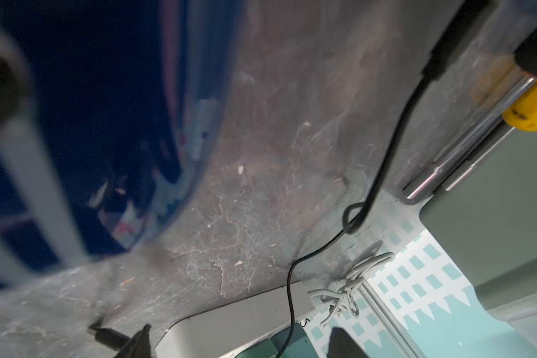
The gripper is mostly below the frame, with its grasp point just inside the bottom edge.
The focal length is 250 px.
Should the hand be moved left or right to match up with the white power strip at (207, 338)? Left.
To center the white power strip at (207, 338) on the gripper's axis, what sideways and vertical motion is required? Shift 1 inch left and 3 inches down.
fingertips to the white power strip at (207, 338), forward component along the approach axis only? Looks like 2 inches.
